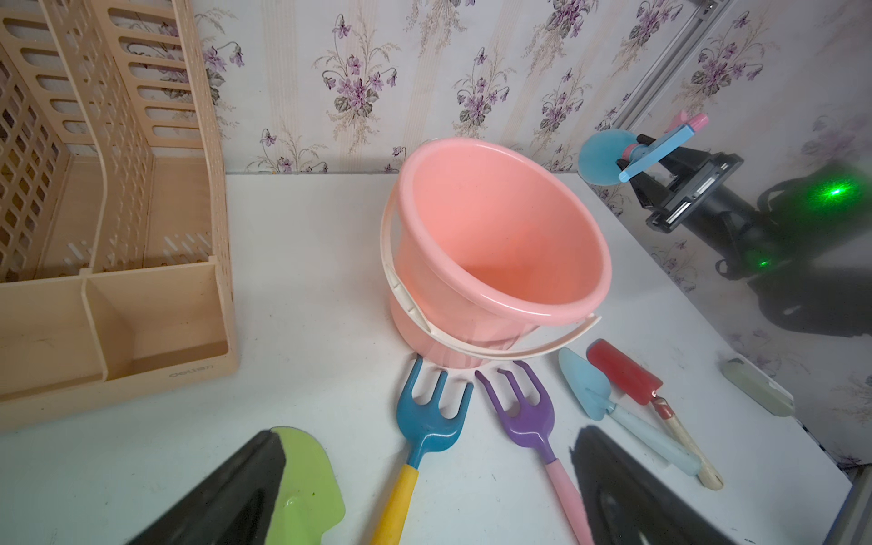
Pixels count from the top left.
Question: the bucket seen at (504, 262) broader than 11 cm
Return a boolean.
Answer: true

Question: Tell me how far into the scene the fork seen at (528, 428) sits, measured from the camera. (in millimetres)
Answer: About 347 mm.

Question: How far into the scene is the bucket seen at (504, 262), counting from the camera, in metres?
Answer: About 0.421 m.

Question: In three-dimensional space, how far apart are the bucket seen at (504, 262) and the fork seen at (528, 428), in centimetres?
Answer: Looks like 19.3 cm.

